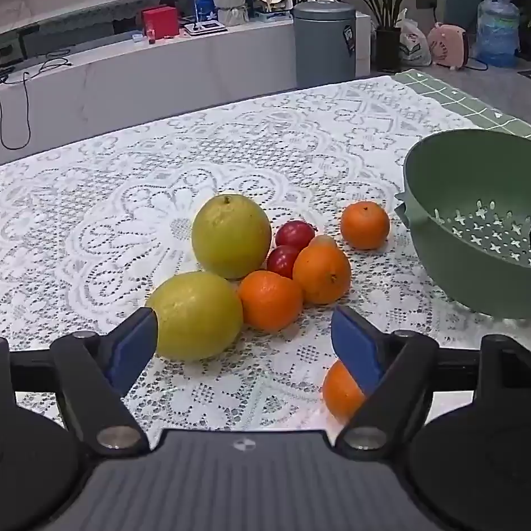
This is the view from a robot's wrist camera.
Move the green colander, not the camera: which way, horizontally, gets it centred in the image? left
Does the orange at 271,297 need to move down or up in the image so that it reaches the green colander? up
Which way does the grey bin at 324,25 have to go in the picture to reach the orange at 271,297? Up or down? down
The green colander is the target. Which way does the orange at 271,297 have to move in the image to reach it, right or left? right
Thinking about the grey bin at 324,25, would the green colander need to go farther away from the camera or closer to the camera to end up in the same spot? farther
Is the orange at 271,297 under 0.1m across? Yes.
